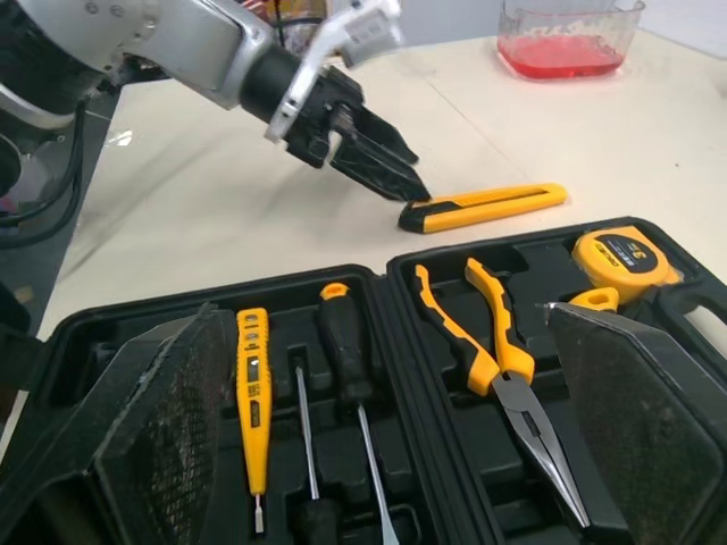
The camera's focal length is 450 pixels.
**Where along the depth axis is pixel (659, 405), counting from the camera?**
2.5 inches

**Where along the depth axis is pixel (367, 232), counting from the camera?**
13.7 inches

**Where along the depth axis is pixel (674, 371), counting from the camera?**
2.5 inches

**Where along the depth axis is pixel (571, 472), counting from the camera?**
7.4 inches

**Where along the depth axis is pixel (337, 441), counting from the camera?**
8.2 inches

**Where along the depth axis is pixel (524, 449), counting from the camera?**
7.7 inches

